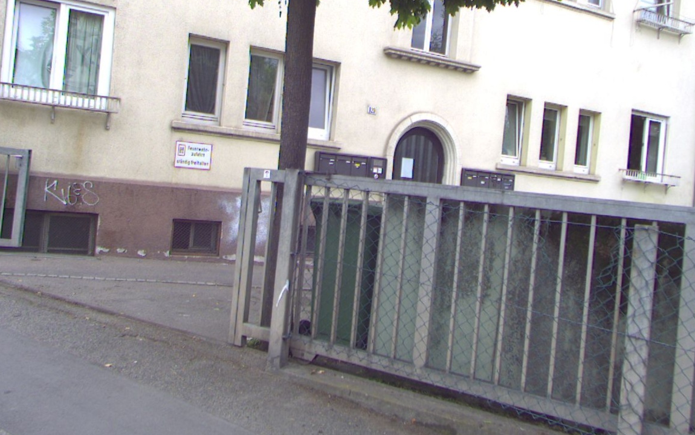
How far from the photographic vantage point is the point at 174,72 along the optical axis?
771 centimetres

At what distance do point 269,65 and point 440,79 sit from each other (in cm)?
275

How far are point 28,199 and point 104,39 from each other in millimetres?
2120

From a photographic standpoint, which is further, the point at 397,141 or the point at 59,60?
the point at 397,141

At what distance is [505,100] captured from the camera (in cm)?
1017

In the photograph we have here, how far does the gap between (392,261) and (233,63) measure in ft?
17.2

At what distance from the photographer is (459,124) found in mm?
9805

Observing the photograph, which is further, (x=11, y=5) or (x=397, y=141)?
(x=397, y=141)

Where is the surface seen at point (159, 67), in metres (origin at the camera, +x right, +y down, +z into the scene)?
(-2.47, -1.88, 7.63)

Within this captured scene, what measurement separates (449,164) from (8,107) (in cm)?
644

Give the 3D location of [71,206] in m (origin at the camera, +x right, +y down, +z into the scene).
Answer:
(-3.37, -0.13, 7.19)

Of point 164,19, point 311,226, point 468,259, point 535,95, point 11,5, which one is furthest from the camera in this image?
point 535,95

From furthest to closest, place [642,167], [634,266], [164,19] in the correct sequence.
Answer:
[642,167], [164,19], [634,266]

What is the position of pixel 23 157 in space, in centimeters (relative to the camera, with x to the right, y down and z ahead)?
(-377, -67, 680)

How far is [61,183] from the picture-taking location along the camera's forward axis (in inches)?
281

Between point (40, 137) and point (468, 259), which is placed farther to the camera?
point (40, 137)

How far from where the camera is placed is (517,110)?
35.0 ft

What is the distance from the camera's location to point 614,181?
11540 millimetres

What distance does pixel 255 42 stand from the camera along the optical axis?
8134 mm

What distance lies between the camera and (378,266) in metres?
4.09

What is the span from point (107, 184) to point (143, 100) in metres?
1.13

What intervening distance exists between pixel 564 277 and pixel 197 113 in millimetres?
6080

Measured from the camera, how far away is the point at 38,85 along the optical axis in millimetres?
7128
